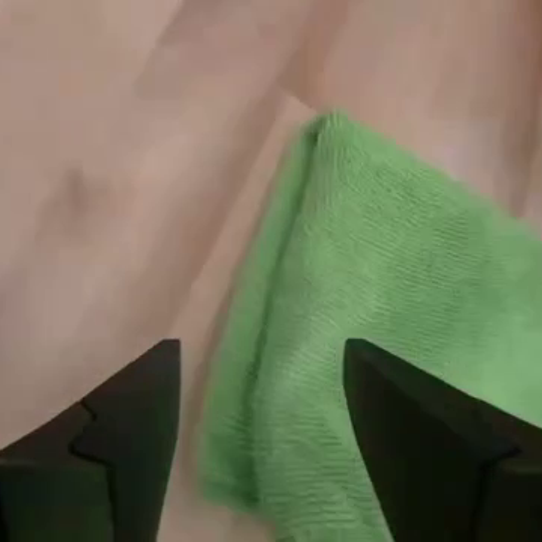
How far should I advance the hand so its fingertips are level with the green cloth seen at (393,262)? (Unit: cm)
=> 8.9 cm forward.
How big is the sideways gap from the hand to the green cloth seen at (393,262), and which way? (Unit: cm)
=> That's 5.7 cm right.
